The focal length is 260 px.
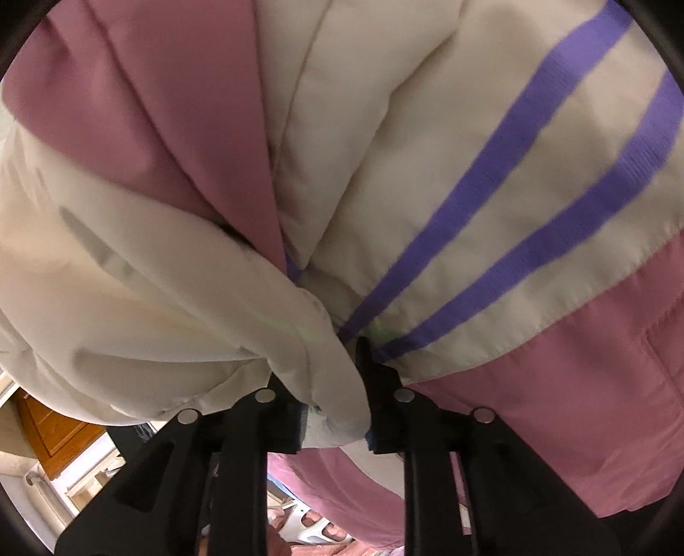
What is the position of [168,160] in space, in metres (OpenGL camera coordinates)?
(-0.051, 0.036, -0.061)

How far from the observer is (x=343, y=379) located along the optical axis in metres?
0.084

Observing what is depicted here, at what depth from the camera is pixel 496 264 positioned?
2.71 inches

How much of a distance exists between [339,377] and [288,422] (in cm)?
2.5

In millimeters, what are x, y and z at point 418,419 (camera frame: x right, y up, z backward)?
(26, -46, -74)

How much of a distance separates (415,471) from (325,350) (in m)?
0.048

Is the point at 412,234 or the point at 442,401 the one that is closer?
the point at 412,234

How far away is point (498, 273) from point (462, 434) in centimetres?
5.6

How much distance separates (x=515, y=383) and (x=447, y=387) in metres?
0.030

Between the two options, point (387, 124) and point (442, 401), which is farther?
point (442, 401)

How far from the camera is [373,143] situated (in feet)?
0.239

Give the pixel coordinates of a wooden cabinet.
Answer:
(56, 432)

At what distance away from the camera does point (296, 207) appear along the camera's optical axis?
8.9 centimetres

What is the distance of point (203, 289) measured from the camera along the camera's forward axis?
0.069 m

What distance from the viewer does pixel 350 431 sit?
3.27 inches

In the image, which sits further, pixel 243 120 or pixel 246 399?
pixel 246 399

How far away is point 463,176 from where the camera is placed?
6.3 cm

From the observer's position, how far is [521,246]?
62 mm
